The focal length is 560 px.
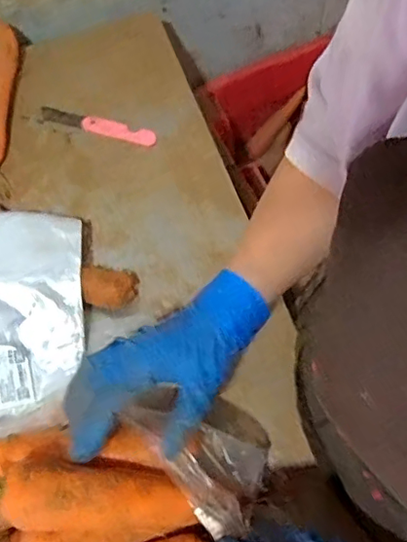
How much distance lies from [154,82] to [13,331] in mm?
347

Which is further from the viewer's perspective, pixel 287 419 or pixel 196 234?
pixel 196 234

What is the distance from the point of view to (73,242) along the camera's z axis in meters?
0.565

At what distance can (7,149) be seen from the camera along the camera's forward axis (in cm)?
65.1

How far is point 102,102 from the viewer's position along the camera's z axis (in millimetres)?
676

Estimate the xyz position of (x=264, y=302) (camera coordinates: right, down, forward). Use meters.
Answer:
(0.047, 0.024, 0.434)

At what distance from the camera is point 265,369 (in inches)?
19.91

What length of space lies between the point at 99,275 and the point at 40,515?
0.236 m

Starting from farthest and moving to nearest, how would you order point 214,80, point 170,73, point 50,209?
point 214,80 → point 170,73 → point 50,209

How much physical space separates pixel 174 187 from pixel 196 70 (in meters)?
0.340

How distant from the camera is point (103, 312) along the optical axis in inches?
22.06

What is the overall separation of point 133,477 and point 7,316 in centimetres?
21.4

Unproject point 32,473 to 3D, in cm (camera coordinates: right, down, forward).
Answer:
(-11.7, 13.8, 38.1)

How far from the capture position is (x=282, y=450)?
19.60 inches

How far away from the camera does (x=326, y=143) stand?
406mm

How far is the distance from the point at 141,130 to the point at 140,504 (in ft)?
1.381

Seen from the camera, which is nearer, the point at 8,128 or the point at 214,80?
the point at 8,128

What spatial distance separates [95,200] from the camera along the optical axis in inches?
24.53

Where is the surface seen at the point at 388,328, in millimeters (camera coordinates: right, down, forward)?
(79, 25, 243)

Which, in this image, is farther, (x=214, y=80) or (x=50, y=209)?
(x=214, y=80)

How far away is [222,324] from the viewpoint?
16.50 inches

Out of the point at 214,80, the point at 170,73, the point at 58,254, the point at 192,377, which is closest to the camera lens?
the point at 192,377

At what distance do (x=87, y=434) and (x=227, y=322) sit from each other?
12.9 cm
